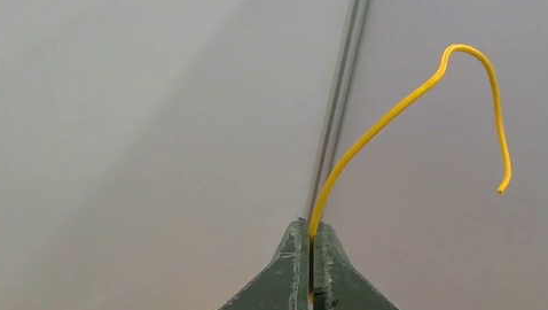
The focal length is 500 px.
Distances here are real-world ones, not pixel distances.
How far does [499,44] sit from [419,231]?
367 millimetres

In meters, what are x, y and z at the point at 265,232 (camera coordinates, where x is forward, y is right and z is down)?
(0.951, -0.015, 0.149)

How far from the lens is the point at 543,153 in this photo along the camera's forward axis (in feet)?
2.503

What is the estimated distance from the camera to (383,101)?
0.917m

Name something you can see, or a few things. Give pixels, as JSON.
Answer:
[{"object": "yellow cable", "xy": [402, 106]}]

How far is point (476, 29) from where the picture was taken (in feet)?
2.595

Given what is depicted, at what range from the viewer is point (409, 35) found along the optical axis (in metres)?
0.862

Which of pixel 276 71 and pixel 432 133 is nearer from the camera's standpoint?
pixel 276 71

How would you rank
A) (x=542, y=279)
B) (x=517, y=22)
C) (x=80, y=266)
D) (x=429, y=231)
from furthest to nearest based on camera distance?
(x=429, y=231) > (x=542, y=279) > (x=517, y=22) > (x=80, y=266)

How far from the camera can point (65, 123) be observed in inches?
21.63

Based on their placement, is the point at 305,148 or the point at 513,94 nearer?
the point at 513,94

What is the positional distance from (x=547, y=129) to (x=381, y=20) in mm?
341

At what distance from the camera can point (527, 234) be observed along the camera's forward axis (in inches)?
31.57

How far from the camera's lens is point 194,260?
0.806 metres

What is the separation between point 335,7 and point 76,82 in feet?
1.635

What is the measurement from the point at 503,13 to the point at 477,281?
1.541 feet

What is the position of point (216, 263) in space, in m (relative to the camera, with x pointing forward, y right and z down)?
(0.860, -0.098, 0.187)

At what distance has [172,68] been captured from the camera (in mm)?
639
